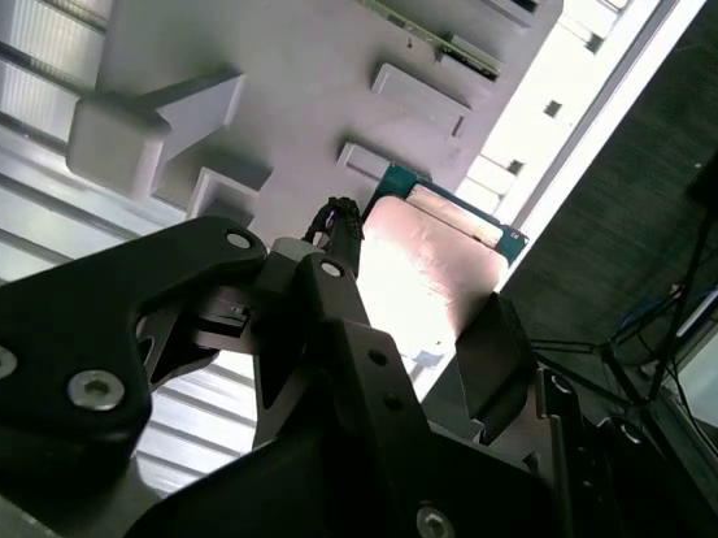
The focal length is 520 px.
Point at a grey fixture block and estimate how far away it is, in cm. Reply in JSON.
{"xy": [395, 85], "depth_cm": 28.2}
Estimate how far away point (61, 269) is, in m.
0.078
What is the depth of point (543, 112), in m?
0.305
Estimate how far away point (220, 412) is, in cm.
42.3
